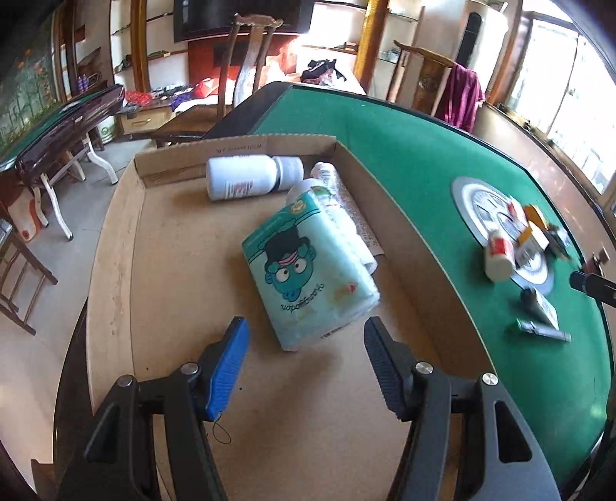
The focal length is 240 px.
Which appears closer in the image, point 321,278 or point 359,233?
point 321,278

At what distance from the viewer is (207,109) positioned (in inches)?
38.91

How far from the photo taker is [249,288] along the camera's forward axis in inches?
5.69

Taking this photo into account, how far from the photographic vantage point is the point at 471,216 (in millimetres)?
249

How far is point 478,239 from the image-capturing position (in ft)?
0.736

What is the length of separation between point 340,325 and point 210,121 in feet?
3.693

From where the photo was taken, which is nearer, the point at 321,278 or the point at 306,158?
the point at 321,278

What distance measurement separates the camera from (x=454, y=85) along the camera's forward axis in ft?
2.584

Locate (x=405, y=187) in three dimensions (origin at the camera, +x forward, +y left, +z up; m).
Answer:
(0.258, -0.118, 0.085)

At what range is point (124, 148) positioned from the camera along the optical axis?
1.605 m

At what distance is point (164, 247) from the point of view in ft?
0.493

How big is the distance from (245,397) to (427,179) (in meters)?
0.320

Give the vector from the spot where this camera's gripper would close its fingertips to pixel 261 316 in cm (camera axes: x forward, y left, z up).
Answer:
(0.5, 2.7, 0.1)

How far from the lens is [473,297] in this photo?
0.578ft

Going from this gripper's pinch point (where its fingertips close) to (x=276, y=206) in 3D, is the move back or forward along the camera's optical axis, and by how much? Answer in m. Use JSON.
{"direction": "forward", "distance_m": 0.059}

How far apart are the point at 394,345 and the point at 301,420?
6.6 cm

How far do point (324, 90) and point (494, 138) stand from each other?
170.6cm

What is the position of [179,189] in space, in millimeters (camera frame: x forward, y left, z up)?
(186, 116, 63)

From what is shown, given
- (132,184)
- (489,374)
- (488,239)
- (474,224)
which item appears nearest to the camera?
(489,374)

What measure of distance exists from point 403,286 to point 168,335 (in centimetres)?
16.4

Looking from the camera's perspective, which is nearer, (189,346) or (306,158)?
(189,346)

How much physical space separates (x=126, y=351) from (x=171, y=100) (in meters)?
2.343

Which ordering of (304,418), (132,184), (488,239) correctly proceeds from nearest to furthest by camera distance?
1. (304,418)
2. (132,184)
3. (488,239)

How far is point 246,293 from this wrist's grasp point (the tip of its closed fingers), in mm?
42

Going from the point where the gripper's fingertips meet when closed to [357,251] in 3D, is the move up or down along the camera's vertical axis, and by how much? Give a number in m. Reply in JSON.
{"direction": "up", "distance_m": 0.039}

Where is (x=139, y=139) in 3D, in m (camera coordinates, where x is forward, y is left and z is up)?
(1.703, 1.680, 1.197)

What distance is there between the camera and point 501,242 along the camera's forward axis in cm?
18.2
